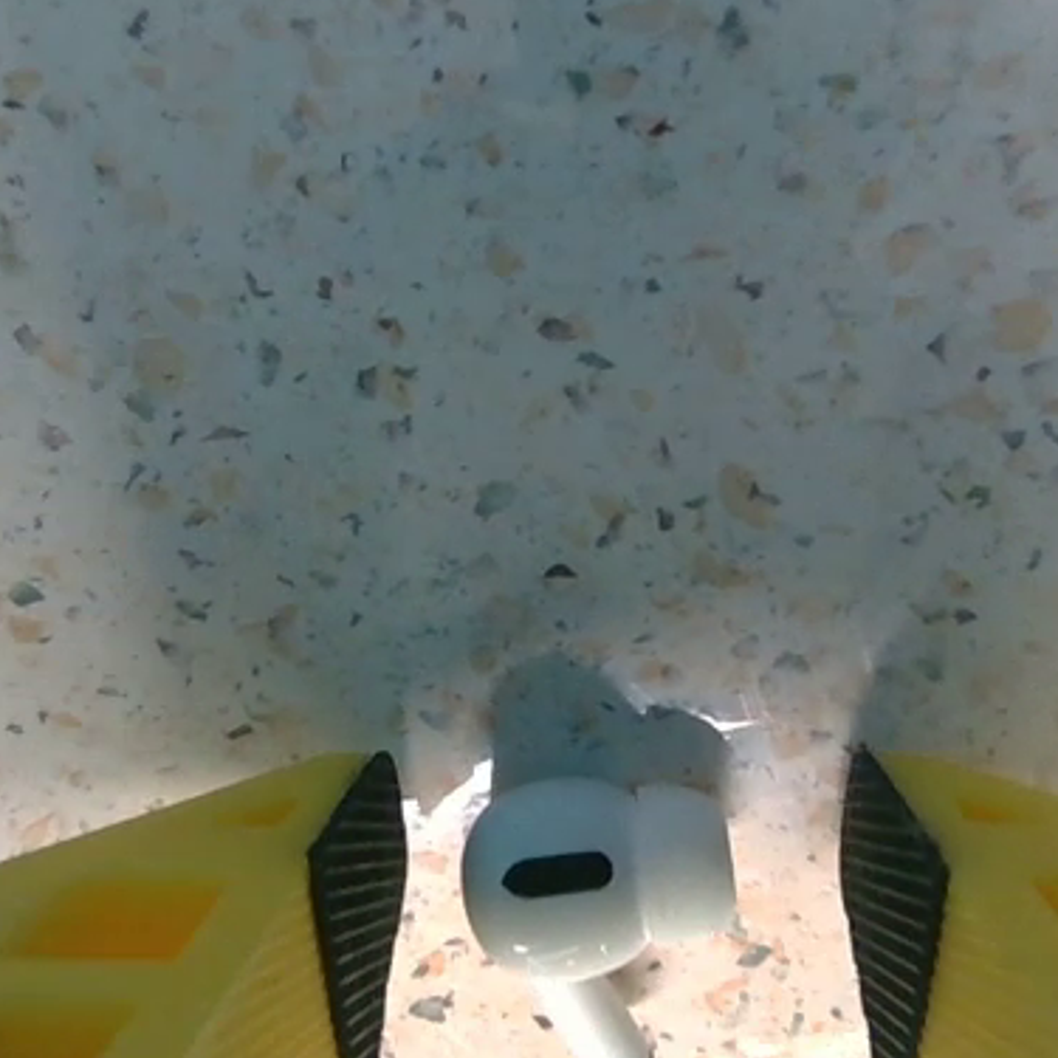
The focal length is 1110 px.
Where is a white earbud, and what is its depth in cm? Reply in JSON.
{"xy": [585, 870], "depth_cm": 8.5}
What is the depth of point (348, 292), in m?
0.084
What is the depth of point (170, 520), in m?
0.091
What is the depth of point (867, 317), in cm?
8.1
